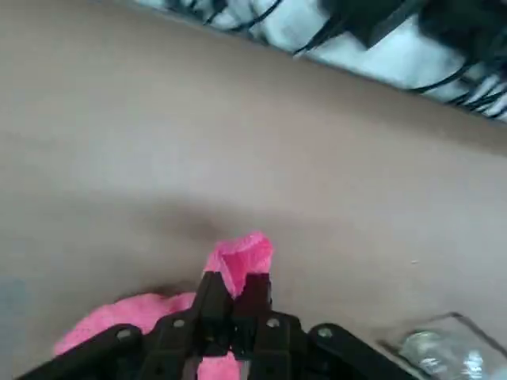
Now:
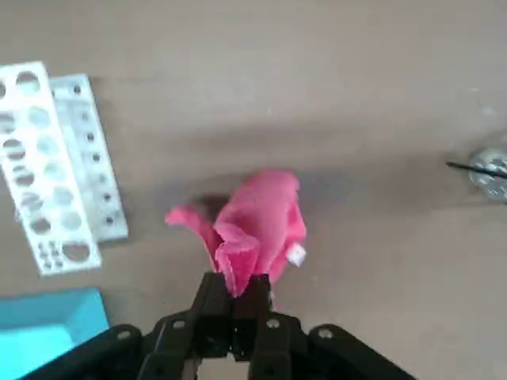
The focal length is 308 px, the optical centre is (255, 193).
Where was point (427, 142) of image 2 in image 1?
[363, 308]
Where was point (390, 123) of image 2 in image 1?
[326, 275]
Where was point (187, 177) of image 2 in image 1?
[36, 285]
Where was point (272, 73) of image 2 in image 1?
[197, 180]
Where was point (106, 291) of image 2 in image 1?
out of view
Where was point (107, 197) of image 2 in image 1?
out of view
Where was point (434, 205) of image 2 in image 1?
out of view
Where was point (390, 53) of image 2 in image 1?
[338, 197]
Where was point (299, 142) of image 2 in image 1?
hidden
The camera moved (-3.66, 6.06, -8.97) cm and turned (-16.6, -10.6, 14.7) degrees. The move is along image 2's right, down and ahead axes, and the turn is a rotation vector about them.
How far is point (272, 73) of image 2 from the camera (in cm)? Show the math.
Match in image 1: (197, 180)
Lens distortion: small
With the camera's turn undone = (197, 180) rotated by (16.6, 10.6, -14.7) degrees = (240, 97)
Shift in x = 240 - 272 = -32 px
Pixels from centre = 240 - 255 = -15 px
Depth = (focal length * move right - pixels from centre * move ahead) / shift = (308 * (-3.66) - (-15) * (-8.97)) / (-32) = (-1127.28 - 134.55) / (-32) = -1261.83 / (-32) = 39.4 cm
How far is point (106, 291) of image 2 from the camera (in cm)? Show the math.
Match in image 1: out of view, so can't triangulate
Depth by eye: about 46.5 cm
